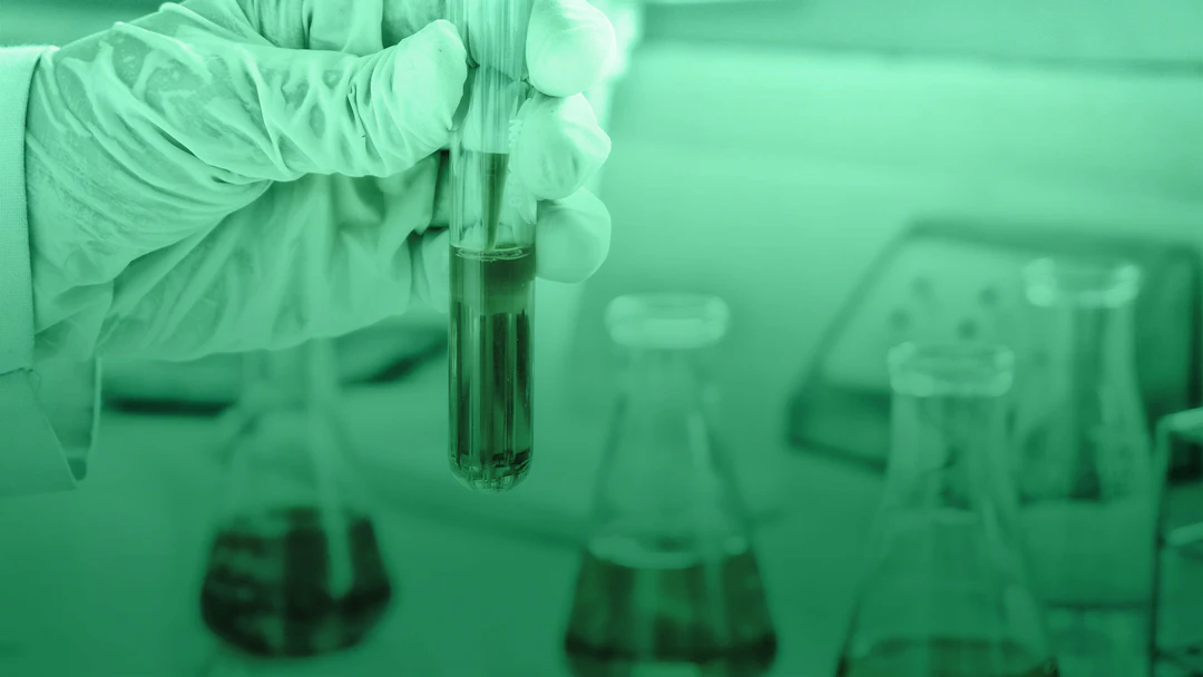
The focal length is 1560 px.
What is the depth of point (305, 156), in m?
0.461
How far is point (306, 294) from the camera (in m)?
0.524
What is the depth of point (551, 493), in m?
0.628
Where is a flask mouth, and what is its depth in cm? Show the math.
Location: (950, 370)
Edges: (889, 368), (1014, 370)
Size in the image = √((1014 − 889)² + (370 − 368)²) = 125 px
Real size ≈ 3.8 cm
Distance = focal length × real size / size in the image = 1560 × 3.8 / 125 = 47.4 cm
